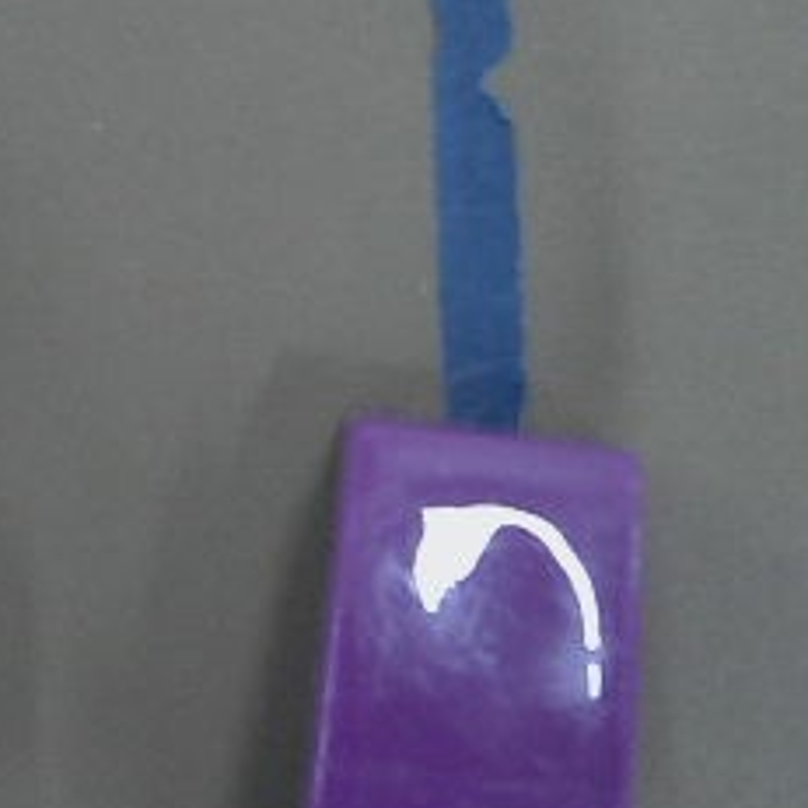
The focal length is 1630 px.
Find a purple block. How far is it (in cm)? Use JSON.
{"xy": [477, 718], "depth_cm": 15.7}
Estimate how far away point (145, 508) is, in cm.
18.7
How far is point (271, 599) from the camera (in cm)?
18.7
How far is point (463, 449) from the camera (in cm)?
16.5
